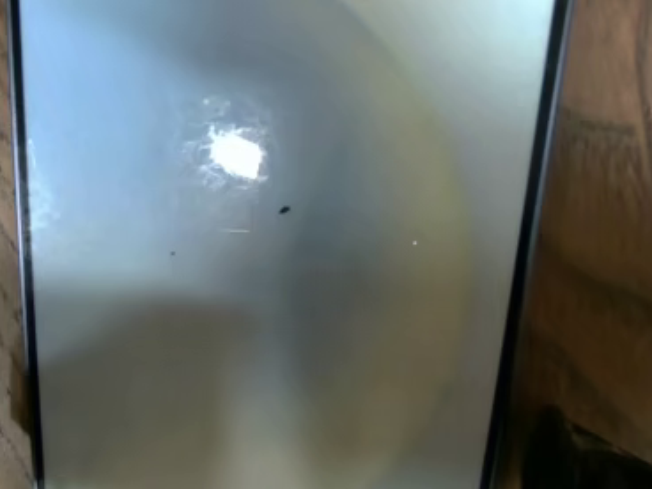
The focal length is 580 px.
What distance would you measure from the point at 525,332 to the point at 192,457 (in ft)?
0.195

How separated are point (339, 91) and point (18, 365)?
7.5cm

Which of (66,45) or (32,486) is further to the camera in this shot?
(32,486)

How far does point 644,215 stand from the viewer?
0.318 ft

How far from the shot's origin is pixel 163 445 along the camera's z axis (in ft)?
0.306

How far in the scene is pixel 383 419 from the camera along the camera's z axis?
9.2cm

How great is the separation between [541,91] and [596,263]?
1.27 inches

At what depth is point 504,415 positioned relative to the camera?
0.104 meters

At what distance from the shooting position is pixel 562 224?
0.317 ft

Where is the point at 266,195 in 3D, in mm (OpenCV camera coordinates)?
(-9, -7, 84)

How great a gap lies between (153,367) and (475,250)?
0.173ft

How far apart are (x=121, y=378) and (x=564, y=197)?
0.251ft

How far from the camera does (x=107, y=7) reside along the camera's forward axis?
7.7 centimetres

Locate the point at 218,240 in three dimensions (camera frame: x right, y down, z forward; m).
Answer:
(-0.016, -0.001, 0.085)

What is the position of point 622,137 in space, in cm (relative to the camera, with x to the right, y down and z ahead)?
(4.5, -1.7, 9.4)

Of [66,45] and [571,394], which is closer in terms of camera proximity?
[66,45]

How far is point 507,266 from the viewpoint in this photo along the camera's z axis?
8.8cm

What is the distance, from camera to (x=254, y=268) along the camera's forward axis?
3.39 inches

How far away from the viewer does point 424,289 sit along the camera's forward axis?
8.8cm
